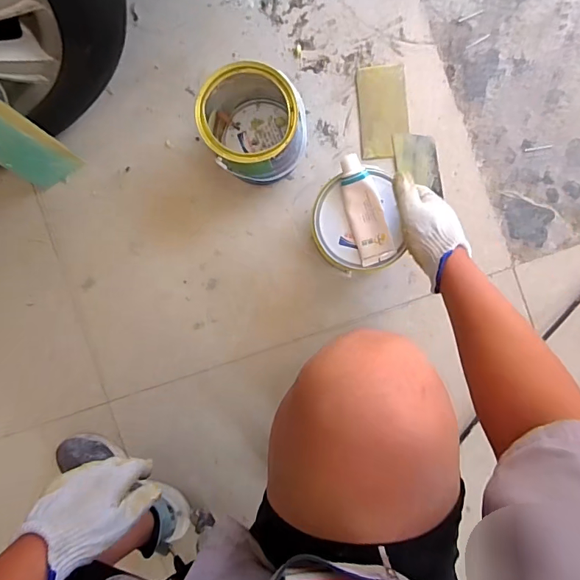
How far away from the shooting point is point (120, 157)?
2.677 feet

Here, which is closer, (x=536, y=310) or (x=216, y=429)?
(x=536, y=310)

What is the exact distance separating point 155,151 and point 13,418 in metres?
0.606

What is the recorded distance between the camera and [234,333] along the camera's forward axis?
0.831 meters

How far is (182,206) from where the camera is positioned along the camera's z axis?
814 mm

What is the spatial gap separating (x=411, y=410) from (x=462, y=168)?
0.590 meters

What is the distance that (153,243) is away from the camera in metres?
0.822

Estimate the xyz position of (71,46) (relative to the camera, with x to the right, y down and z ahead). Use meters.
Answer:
(-0.321, -0.358, 0.624)

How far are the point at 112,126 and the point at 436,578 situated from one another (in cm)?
84.9

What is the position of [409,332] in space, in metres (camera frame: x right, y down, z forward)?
(0.223, 0.079, 0.792)

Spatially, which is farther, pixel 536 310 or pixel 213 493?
pixel 213 493

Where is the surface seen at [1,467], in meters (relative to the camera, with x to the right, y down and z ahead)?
(-0.582, 0.358, 0.860)

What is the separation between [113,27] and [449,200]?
0.611 m

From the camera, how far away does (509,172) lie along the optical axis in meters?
0.756

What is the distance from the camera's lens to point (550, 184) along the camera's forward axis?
0.750m

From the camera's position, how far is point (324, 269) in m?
0.814

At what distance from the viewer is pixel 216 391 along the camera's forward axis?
2.788ft

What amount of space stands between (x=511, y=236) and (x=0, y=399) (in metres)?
1.037

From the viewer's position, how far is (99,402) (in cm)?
82.6

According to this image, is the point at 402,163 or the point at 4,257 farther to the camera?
the point at 4,257

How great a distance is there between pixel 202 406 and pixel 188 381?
0.190 ft
